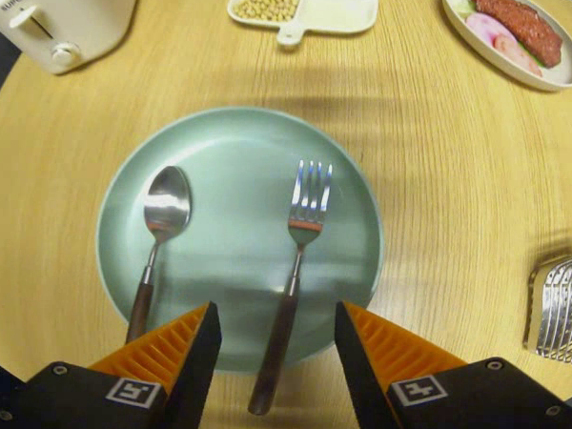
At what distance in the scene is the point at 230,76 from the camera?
273mm

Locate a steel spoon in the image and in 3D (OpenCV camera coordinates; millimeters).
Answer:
(158, 237), at (-101, 23, 234)

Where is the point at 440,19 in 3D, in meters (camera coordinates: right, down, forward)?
(0.187, -0.255, 0.264)

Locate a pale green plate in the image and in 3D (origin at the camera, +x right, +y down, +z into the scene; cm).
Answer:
(241, 142), at (-3.6, -6.6, 24.4)

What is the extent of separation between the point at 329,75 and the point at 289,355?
0.272 metres

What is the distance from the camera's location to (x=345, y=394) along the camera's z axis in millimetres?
215

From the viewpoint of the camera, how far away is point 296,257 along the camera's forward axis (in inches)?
8.95

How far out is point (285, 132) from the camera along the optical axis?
23.3 cm

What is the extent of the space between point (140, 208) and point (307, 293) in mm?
155

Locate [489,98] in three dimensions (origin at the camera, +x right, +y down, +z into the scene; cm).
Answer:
(20.6, -12.6, 24.4)

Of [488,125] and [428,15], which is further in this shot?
[428,15]

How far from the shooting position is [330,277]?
223 mm

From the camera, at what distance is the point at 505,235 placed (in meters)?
0.224

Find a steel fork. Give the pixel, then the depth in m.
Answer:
(296, 256), 0.228 m

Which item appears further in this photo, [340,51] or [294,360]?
[340,51]

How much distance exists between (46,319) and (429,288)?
0.374 m

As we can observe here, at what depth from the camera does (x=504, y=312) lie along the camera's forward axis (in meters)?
0.213

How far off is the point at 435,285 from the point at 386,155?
12.8 centimetres

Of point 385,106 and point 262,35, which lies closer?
point 385,106

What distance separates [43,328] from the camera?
243 millimetres
